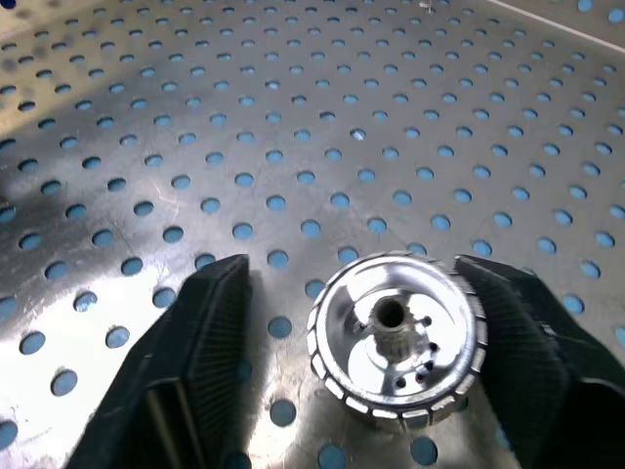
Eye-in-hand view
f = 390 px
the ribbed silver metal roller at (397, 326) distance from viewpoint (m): 0.085
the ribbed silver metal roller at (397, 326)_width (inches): 1.4
